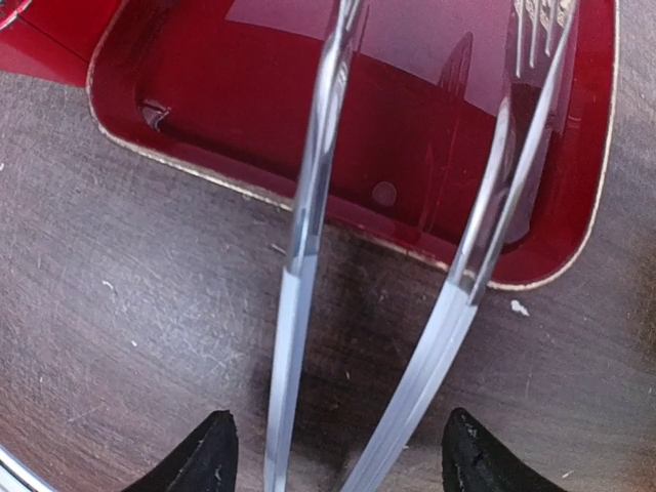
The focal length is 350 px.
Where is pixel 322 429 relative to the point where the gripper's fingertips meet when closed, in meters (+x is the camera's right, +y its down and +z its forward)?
(-0.006, 0.010, 0.017)

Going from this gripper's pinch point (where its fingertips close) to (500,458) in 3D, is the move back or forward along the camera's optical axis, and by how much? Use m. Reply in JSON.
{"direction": "back", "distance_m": 0.031}

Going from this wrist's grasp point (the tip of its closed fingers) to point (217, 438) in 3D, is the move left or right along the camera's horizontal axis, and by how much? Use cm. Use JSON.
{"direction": "left", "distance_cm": 3.2}

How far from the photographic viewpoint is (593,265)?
0.107 metres

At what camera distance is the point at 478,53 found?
10.3cm

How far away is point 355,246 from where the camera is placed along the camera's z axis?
10.7 centimetres

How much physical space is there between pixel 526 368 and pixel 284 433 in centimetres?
9.0

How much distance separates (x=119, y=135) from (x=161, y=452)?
11.8 centimetres

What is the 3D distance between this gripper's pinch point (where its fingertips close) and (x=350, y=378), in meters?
0.020

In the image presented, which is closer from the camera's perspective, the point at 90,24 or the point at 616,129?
the point at 90,24

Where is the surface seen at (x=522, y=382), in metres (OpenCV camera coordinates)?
(0.070, 0.051, 0.109)

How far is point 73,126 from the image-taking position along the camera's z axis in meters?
0.105

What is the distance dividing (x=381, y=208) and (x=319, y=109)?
0.120 feet

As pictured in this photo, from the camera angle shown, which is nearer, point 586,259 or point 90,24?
point 90,24

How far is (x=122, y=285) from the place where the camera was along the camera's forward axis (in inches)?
4.24

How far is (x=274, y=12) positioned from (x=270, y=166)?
5.7 cm

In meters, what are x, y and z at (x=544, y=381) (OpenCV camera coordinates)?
(0.081, 0.053, 0.109)

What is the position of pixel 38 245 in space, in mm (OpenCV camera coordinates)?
(-121, 1, 107)

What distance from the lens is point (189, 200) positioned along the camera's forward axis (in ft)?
0.349

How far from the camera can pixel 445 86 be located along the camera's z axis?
0.103m

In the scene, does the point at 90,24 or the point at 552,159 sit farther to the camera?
the point at 552,159

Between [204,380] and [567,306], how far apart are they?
0.134 meters

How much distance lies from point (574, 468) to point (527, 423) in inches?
1.94

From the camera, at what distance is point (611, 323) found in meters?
0.108

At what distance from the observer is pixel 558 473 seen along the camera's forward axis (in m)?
0.110
